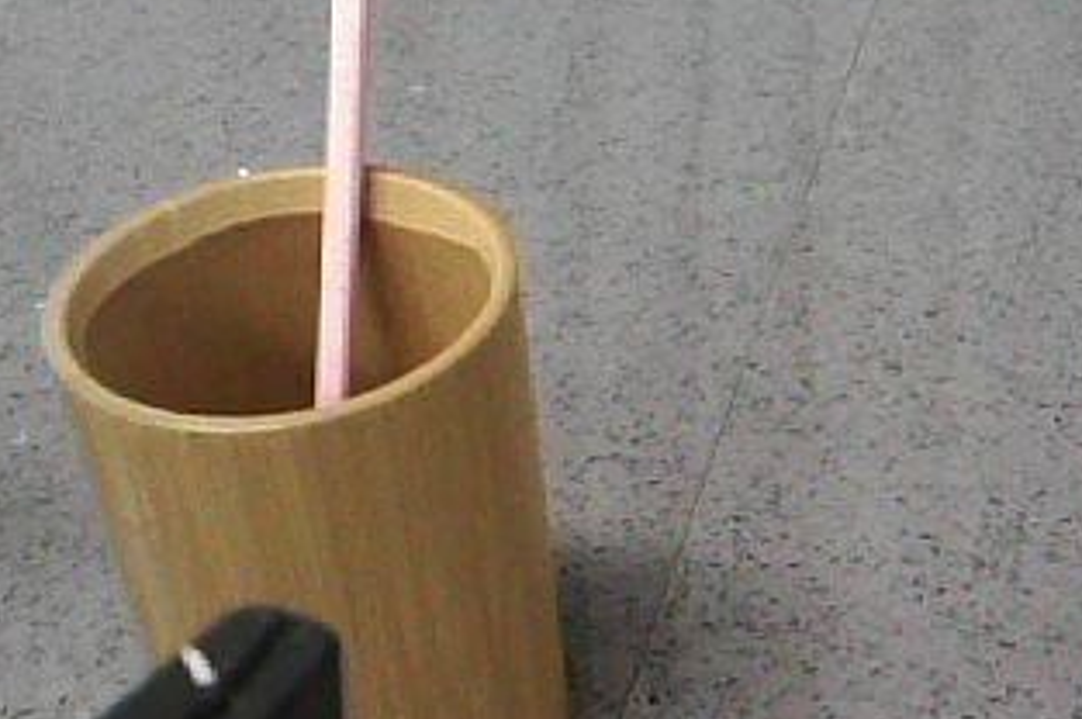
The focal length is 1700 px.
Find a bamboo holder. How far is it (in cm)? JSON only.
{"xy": [381, 513], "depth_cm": 29.0}
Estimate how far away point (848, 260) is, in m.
0.53
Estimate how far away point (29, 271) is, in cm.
53.6
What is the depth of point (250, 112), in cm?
61.5
